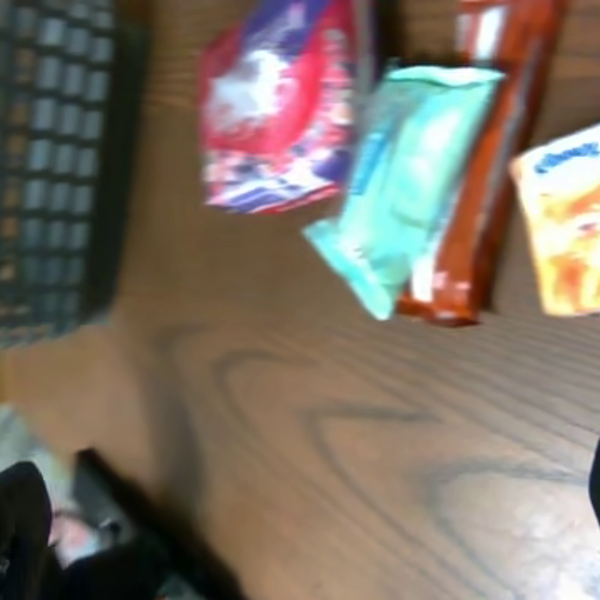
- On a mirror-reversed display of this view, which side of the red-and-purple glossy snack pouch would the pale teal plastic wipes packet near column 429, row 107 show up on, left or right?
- Left.
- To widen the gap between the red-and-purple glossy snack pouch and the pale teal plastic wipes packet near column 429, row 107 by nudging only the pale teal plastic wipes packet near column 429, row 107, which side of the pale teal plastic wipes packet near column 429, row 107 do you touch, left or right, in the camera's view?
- Left.
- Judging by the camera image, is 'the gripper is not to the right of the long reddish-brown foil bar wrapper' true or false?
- True.
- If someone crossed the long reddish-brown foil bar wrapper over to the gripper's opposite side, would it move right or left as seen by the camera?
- Left.
